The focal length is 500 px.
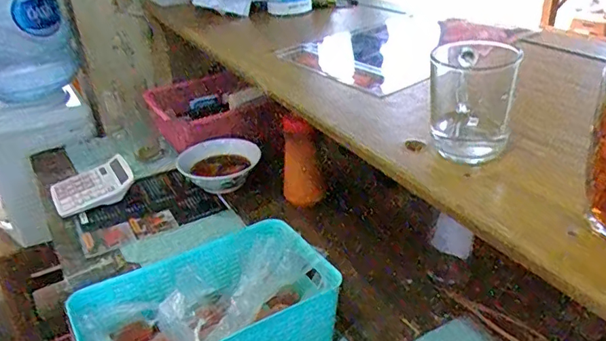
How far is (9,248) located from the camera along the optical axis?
1.261 meters

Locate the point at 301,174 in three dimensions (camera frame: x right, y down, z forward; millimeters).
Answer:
(-2, 7, 952)

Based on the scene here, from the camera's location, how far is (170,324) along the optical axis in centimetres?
60.2

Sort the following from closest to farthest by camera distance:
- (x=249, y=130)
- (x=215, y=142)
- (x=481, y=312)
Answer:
(x=481, y=312) → (x=215, y=142) → (x=249, y=130)

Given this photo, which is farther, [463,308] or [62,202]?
[62,202]

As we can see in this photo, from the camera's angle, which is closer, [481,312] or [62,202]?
[481,312]

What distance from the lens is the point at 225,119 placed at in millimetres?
1141

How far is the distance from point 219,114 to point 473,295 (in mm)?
672

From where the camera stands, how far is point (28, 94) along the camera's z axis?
115.9cm

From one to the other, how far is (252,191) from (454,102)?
21.70 inches

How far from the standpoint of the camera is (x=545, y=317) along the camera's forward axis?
2.108ft

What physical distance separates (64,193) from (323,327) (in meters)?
0.660

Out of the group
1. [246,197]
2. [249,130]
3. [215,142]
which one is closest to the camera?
[246,197]

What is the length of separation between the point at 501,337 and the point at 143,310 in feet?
1.466

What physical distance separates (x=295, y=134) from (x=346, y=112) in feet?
1.109

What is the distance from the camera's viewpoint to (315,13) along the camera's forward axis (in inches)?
46.97

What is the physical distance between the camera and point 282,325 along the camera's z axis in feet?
1.866

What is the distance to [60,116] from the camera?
1.450 meters

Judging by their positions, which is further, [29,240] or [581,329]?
[29,240]

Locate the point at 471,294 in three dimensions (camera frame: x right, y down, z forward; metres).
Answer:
(0.231, 0.170, 0.687)

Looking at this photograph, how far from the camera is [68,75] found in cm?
119.2

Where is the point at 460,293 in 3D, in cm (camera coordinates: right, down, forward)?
(21.7, 17.0, 69.2)

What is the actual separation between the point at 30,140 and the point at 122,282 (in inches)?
36.72
